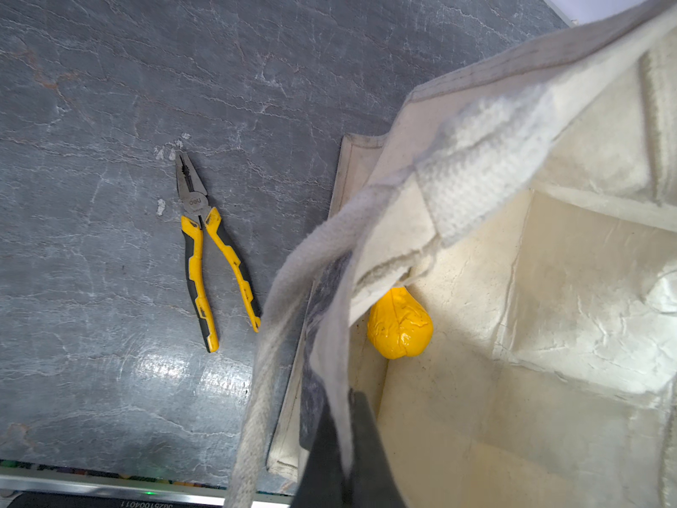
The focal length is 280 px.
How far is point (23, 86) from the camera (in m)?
0.235
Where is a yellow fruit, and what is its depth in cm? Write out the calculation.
Pixel: (401, 325)
Endpoints: (376, 348), (421, 306)
Size in pixels = sqrt((421 - 376)^2 + (348 - 306)^2) = 62 px
Actual size: about 6.2 cm
Distance from the camera = focal length * actual size / size in pixels = 280 * 6.2 / 62 = 28.0 cm
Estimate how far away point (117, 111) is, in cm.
25.7
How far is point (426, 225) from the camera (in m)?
0.077
